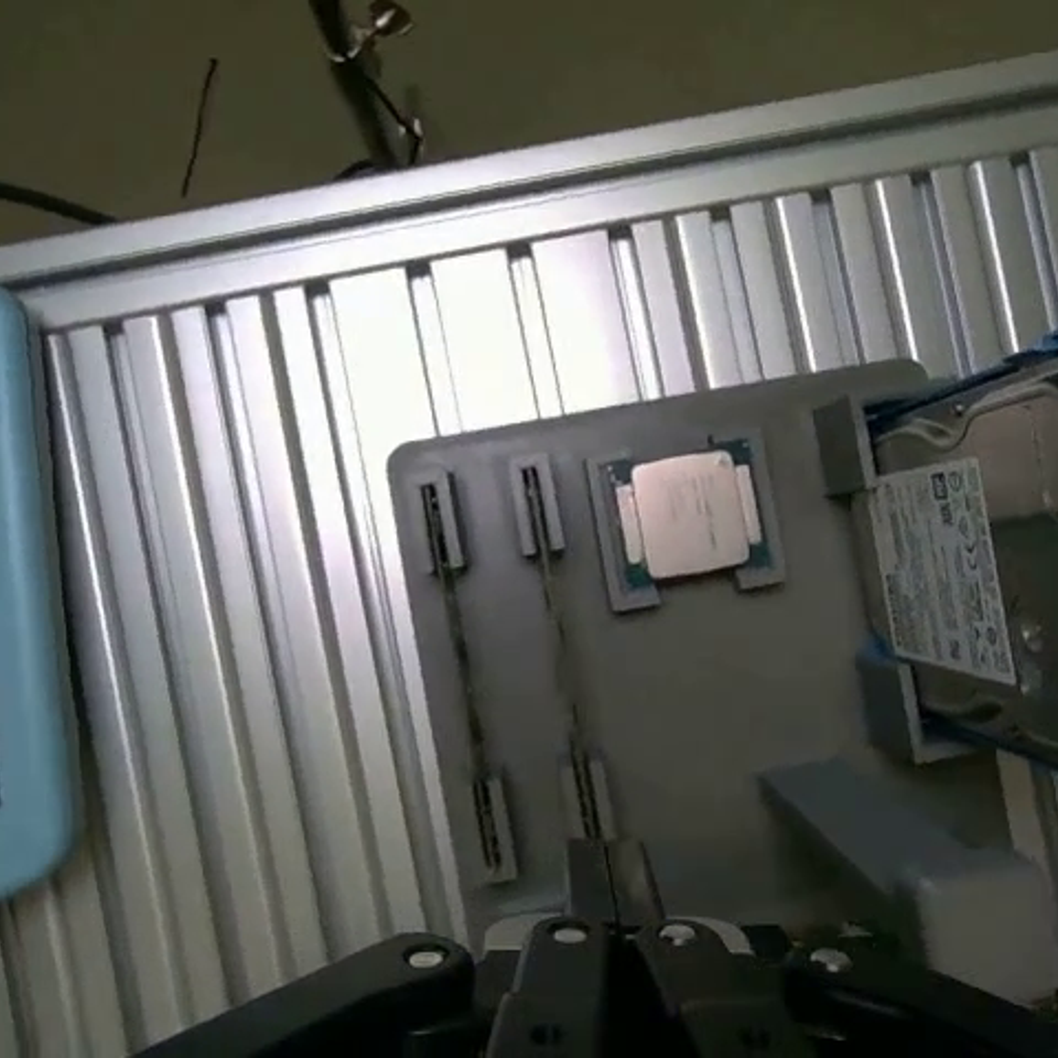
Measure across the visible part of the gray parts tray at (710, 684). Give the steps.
Real size ≈ 16.5 cm
Edges: (433, 713), (866, 638)
Size in pixels = √((866 − 433)² + (713 − 638)²) = 439 px
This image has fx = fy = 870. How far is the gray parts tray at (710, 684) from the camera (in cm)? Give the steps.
Depth = focal length × real size / size in pixels = 870 × 16.5 / 439 = 32.7 cm
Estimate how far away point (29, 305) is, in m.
0.332
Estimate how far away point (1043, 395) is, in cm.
19.8
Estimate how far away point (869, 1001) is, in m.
0.095
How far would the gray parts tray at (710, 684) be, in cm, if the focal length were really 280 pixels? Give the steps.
Depth = focal length × real size / size in pixels = 280 × 16.5 / 439 = 10.5 cm
